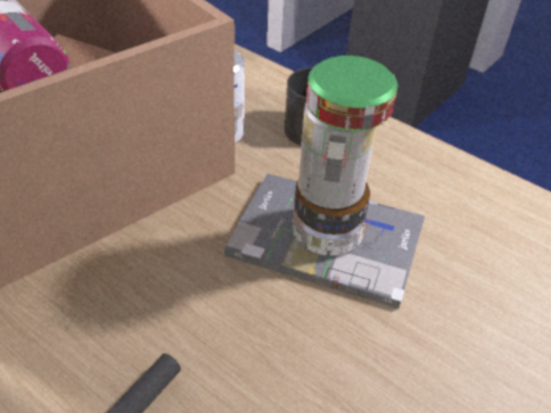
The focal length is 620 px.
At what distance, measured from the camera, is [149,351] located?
2.078 feet

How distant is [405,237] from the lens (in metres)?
0.747

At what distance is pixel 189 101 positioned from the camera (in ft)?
2.326

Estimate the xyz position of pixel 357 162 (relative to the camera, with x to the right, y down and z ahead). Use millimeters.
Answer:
(84, -44, 633)

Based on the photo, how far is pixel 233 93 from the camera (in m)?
0.748

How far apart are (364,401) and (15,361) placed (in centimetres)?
35.1

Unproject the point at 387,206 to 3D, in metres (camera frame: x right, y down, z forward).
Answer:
(0.141, 0.000, 0.784)

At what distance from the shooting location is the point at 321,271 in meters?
0.703

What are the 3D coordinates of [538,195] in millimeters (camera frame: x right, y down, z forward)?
(351, -14, 831)

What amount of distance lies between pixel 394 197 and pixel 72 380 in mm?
454

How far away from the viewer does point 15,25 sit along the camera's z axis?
675 mm

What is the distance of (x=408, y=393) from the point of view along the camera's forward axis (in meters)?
0.610

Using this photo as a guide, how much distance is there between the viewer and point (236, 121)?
85.7cm

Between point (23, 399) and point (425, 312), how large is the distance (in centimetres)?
42.5

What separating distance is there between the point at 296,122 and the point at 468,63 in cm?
147.6

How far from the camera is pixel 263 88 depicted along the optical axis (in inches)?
38.87

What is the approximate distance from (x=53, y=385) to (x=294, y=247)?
299mm
